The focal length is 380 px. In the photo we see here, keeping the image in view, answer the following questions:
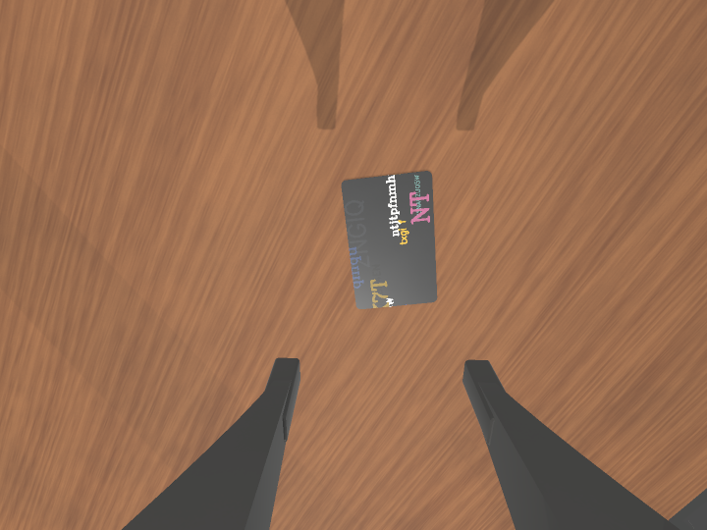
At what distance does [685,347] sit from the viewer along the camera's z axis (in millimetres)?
263

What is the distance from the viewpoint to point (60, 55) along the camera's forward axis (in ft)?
0.670

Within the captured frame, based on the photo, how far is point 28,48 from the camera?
0.666 feet

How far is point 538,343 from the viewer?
263mm

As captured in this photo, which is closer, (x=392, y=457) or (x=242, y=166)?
(x=242, y=166)

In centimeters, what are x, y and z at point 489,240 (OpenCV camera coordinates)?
(8.5, -1.5, 23.8)

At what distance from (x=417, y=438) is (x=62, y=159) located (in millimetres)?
304

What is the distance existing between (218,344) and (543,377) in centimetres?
23.3

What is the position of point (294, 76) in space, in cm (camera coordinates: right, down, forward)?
(-3.2, -10.3, 20.6)

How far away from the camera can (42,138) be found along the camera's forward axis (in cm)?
21.9

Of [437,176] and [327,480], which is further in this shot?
[327,480]

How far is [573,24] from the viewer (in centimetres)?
19.6

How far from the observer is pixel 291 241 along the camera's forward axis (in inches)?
9.43

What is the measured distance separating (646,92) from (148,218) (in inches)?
11.64

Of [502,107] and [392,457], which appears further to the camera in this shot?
[392,457]

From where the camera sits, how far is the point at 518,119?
21.2cm

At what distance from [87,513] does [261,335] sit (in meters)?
0.244
